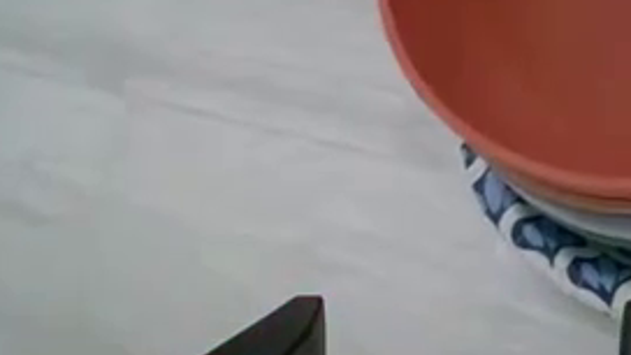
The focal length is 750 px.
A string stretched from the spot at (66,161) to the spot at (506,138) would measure 35.1 cm.
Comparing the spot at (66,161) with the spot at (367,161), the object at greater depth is the spot at (66,161).
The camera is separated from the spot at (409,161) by 37.8 cm.
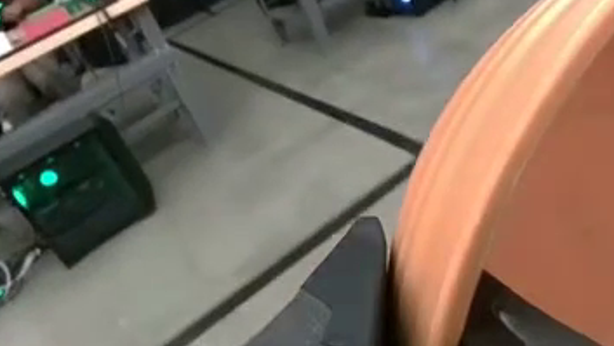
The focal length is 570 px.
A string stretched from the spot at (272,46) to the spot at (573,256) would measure 337.8 cm.
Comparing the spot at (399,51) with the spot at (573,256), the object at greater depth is the spot at (399,51).
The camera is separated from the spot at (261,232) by 191.1 cm.
